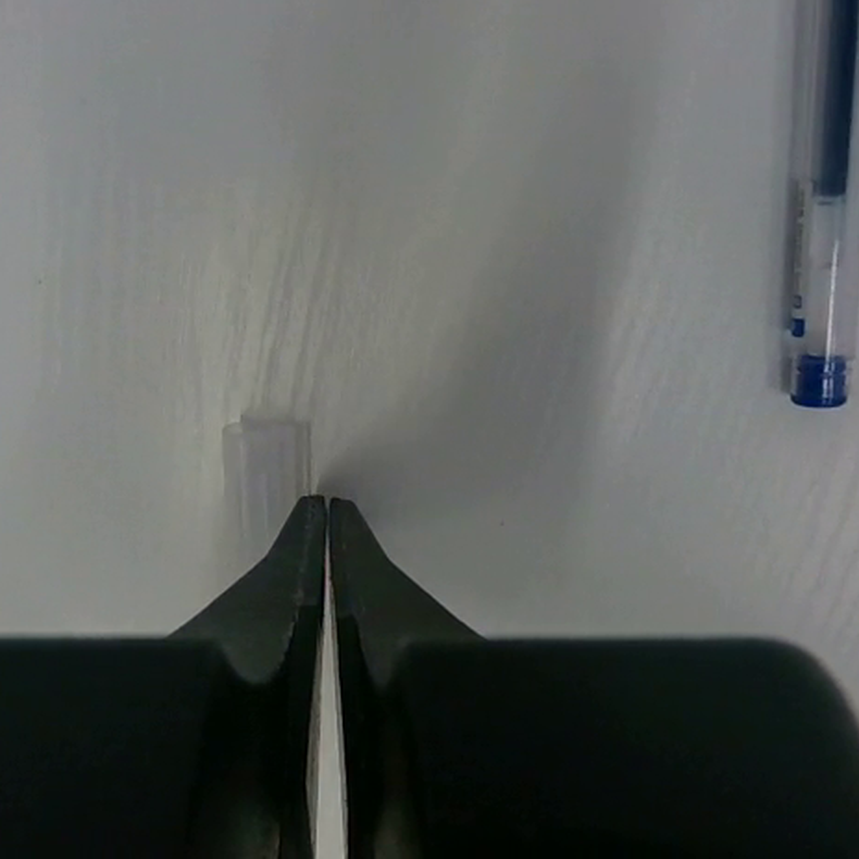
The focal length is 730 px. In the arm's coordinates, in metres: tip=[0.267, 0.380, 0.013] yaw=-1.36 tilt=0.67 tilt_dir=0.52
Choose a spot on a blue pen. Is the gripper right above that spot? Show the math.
Blue pen: pixel (835, 62)
Going straight down, the gripper lands at: (330, 511)
Offset right in the picture ≈ 0.083 m
Offset up in the picture ≈ 0.081 m
Picture right, in the arm's axes = (cos(yaw), sin(yaw)) = (cos(-1.36), sin(-1.36)) = (0.209, -0.978)
Picture up, in the arm's axes = (-sin(yaw), cos(yaw)) = (0.978, 0.209)
Move = offset right × picture right + offset up × picture up = 0.083 × (0.209, -0.978) + 0.081 × (0.978, 0.209) = (0.097, -0.064) m
Goal = tip + move = (0.267, 0.380) + (0.097, -0.064) = (0.364, 0.316) m
Length of the move = √(0.097² + (-0.064)²) = 0.116 m
Lined up (within 0.02 m)? 0.116 ≥ 0.02, so no
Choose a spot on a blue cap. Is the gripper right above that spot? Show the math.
Blue cap: pixel (819, 376)
Going straight down, the gripper lands at: (330, 511)
Offset right in the picture ≈ 0.087 m
Offset up in the picture ≈ 0.032 m
Picture right, in the arm's axes = (cos(yaw), sin(yaw)) = (cos(-1.36), sin(-1.36)) = (0.209, -0.978)
Picture up, in the arm's axes = (-sin(yaw), cos(yaw)) = (0.978, 0.209)
Move = offset right × picture right + offset up × picture up = 0.087 × (0.209, -0.978) + 0.032 × (0.978, 0.209) = (0.049, -0.078) m
Goal = tip + move = (0.267, 0.380) + (0.049, -0.078) = (0.316, 0.302) m
Length of the move = √(0.049² + (-0.078)²) = 0.092 m
Lined up (within 0.02 m)? 0.092 ≥ 0.02, so no
